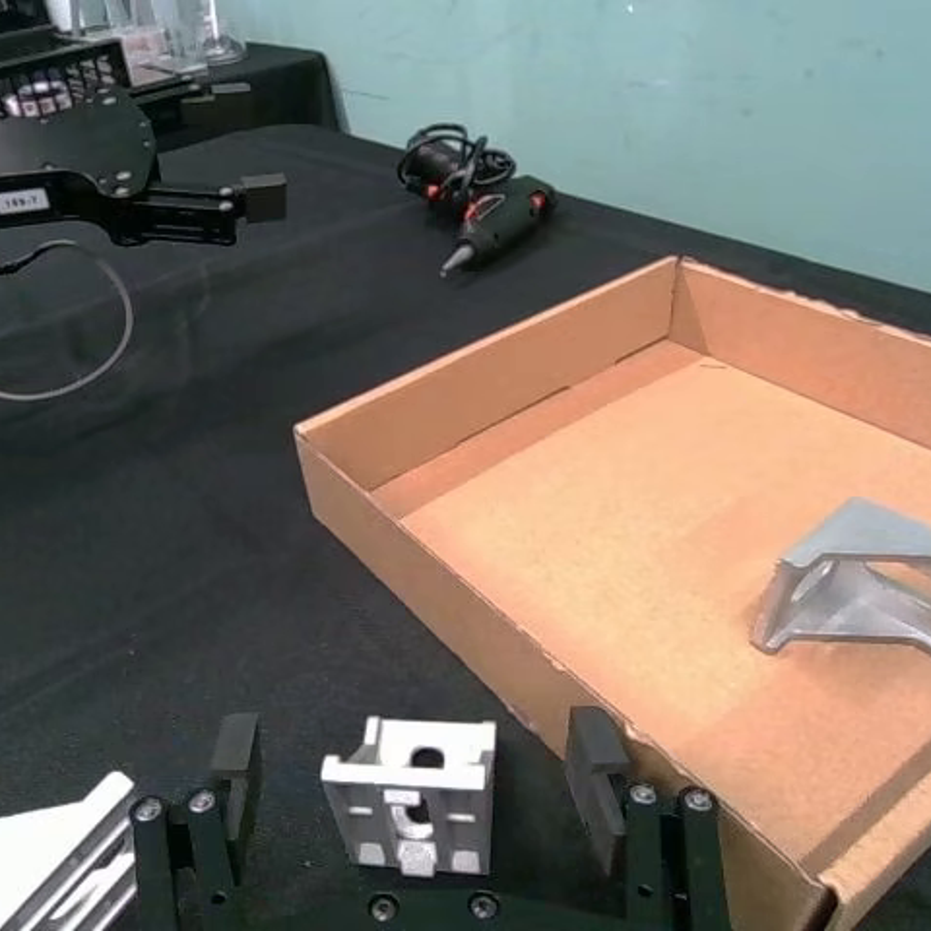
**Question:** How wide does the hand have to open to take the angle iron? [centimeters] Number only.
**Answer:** 3.5

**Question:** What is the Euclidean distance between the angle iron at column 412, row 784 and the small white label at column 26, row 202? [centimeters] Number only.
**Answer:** 28.4

